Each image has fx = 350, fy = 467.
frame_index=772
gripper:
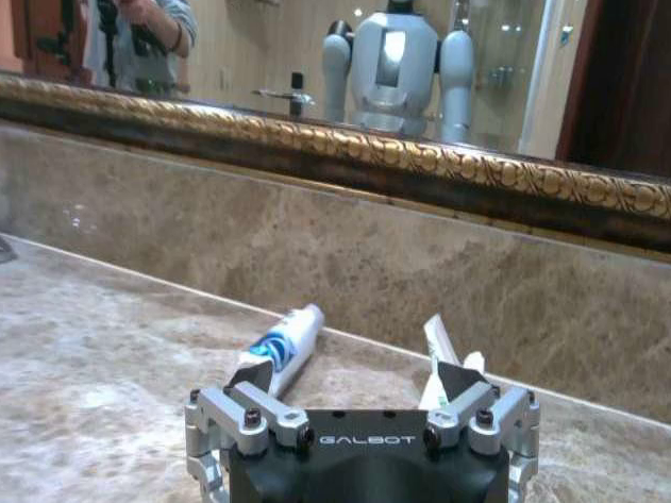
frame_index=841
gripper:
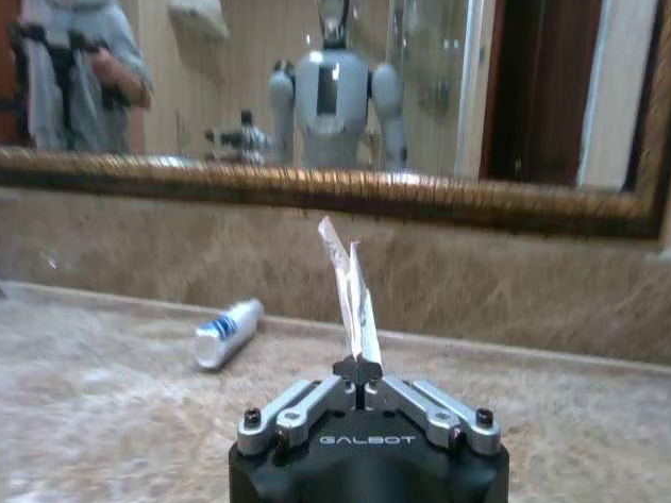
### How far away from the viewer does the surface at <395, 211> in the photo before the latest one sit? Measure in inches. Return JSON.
{"answer_in": 14.9}

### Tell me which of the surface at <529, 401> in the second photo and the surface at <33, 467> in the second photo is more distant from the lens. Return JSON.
{"answer": "surface at <529, 401> in the second photo"}

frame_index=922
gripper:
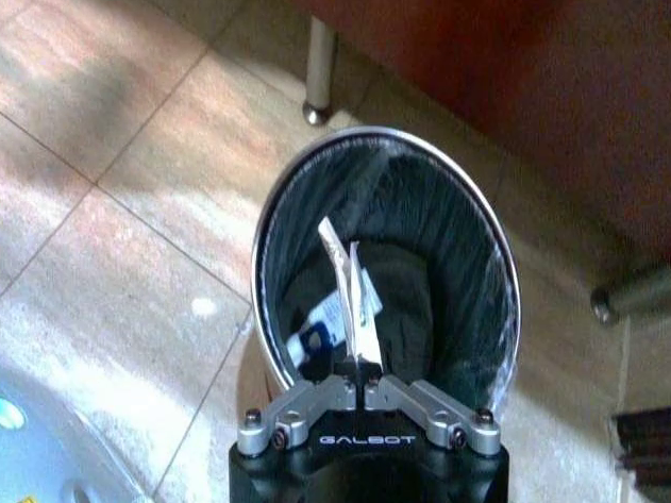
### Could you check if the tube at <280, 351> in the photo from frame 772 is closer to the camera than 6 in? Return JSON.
{"answer": false}

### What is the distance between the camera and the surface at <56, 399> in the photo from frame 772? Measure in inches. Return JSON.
{"answer_in": 10.4}

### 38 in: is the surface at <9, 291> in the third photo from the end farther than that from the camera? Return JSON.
{"answer": false}

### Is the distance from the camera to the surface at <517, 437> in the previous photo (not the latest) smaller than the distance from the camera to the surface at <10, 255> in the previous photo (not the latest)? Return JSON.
{"answer": true}

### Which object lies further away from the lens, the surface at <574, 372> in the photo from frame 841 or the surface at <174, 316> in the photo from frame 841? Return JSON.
{"answer": "surface at <174, 316> in the photo from frame 841"}

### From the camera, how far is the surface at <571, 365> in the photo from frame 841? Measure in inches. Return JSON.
{"answer_in": 18.1}

